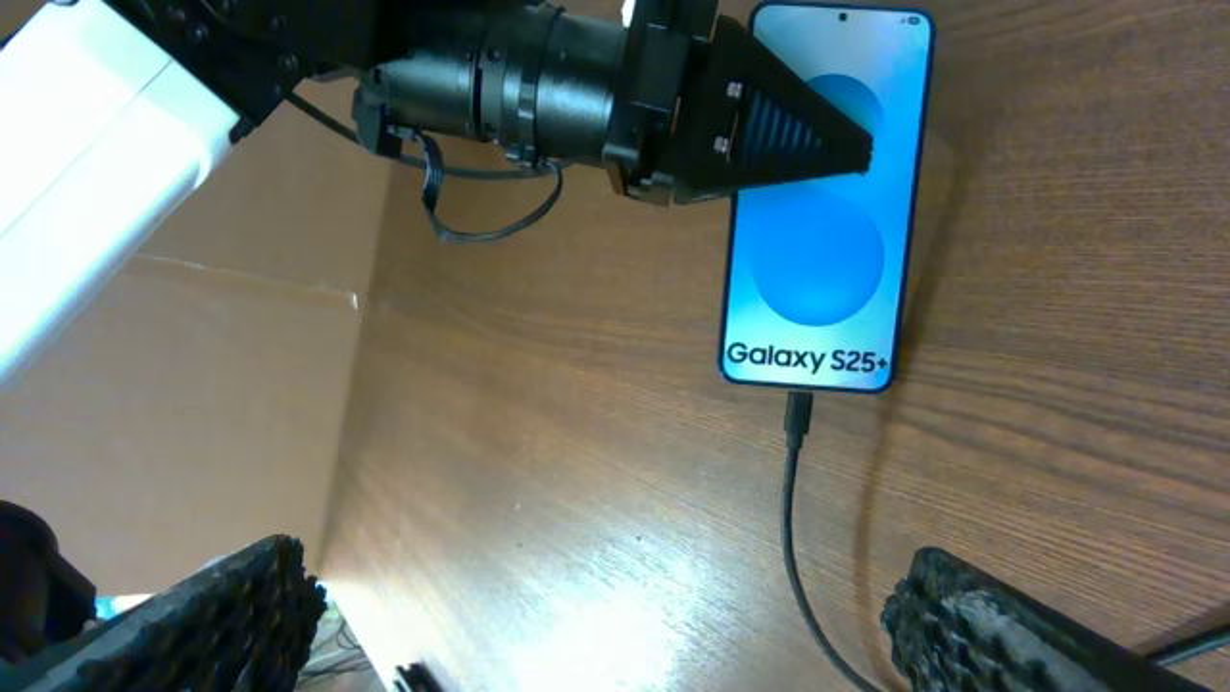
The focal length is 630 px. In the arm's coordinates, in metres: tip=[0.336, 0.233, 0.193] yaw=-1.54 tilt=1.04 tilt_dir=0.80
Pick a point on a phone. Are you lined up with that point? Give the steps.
Phone: pixel (831, 191)
Where the gripper would land, going straight down: (1049, 531)
Offset right in the picture ≈ -0.046 m
Offset up in the picture ≈ 0.135 m
Picture right, in the arm's axes = (cos(yaw), sin(yaw)) = (cos(-1.54), sin(-1.54)) = (0.031, -1.000)
Picture up, in the arm's axes = (-sin(yaw), cos(yaw)) = (1.000, 0.031)
Move = offset right · picture right + offset up · picture up = -0.046 · (0.031, -1.000) + 0.135 · (1.000, 0.031) = (0.134, 0.050) m
Target = tip + move = (0.336, 0.233) + (0.134, 0.050) = (0.470, 0.283) m
Length of the move = √(0.134² + 0.050²) = 0.143 m
Lined up (within 0.02 m)? 0.143 ≥ 0.02, so no
